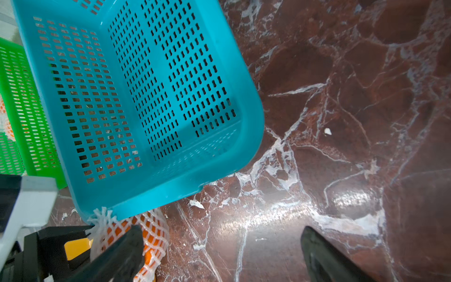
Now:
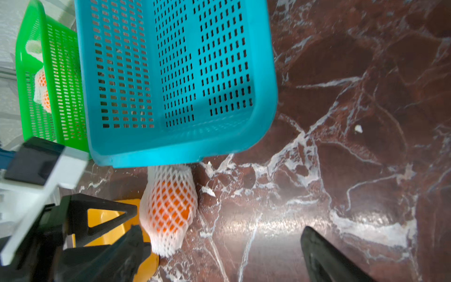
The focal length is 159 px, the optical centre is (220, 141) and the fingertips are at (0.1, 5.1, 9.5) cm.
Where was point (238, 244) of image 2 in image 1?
[231, 251]
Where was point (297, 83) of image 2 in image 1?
[268, 92]
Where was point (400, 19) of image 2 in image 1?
[352, 28]
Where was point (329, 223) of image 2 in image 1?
[312, 222]
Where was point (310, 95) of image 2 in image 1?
[282, 103]
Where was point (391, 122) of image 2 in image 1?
[355, 123]
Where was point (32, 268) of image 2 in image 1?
out of view
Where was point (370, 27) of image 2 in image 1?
[328, 36]
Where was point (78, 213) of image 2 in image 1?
[53, 251]
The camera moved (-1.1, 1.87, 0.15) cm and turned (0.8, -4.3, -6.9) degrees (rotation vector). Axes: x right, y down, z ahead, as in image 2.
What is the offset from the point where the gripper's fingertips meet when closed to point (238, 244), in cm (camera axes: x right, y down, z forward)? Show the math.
In image 1: (231, 251)
Lens distortion: small
With the camera's turn undone = (231, 251) rotated by (-0.8, 4.3, 6.9) degrees = (230, 256)
Parallax in y = 256 - 244 = 12 px
Pixels from centre = 256 - 141 = 115 px
Depth = (focal length * move down - pixels from centre * move ahead) / parallax = (159 * 1.87 - 115 * 0.15) / 12 = (297.33 - 17.25) / 12 = 280.08 / 12 = 23.3 cm
Right of the camera ≈ 2.7 cm
Down from the camera ≈ 14.0 cm
From the fingertips = (right, down, depth) - fingertips = (2.7, 14.0, 23.3) - (0.1, 5.1, 9.5) = (2.6, 8.9, 13.8) cm
Between the fingers? no
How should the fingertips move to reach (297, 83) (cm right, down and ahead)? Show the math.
In image 1: (268, 92)
Lens distortion: small
With the camera's turn undone = (268, 92) rotated by (-0.8, 4.3, 6.9) degrees = (287, 100)
Parallax in y = 100 - 83 = 17 px
Pixels from centre = 100 - 141 = -41 px
Depth = (focal length * move down - pixels from centre * move ahead) / parallax = (159 * 1.87 - (-41) * 0.15) / 17 = (297.33 - (-6.15)) / 17 = 303.48 / 17 = 17.9 cm
Right of the camera ≈ 8.6 cm
Down from the camera ≈ -6.1 cm
From the fingertips = (right, down, depth) - fingertips = (8.6, -6.1, 17.9) - (0.1, 5.1, 9.5) = (8.5, -11.2, 8.4) cm
Between the fingers? no
